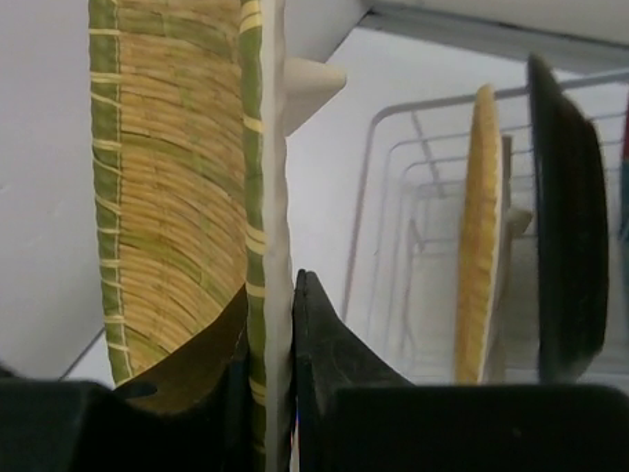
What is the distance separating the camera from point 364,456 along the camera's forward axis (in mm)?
31

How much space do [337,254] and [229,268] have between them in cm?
36.5

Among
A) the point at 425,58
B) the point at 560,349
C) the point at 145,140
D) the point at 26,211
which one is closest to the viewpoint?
the point at 145,140

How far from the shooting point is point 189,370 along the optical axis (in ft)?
0.271

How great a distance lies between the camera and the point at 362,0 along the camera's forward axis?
0.720 m

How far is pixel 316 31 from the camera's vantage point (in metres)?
0.699

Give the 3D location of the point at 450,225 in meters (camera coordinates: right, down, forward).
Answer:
(0.125, -0.010, 0.506)

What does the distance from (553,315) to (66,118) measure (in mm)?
477

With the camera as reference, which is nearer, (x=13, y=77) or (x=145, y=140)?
(x=145, y=140)

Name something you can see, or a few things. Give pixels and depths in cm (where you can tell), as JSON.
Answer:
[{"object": "dark plate", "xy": [571, 225], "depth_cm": 24.2}, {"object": "round yellow plate", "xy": [480, 239]}, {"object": "clear dish rack", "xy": [389, 185]}]

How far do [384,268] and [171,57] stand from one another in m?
0.365

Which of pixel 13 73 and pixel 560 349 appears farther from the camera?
pixel 13 73

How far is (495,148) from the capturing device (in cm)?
26.8

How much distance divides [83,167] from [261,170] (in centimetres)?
52.7

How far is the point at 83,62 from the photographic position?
1.690ft

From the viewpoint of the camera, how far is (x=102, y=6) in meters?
0.176

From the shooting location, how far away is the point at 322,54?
0.723m

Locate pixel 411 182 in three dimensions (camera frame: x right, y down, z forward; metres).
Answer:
(0.097, -0.053, 0.547)
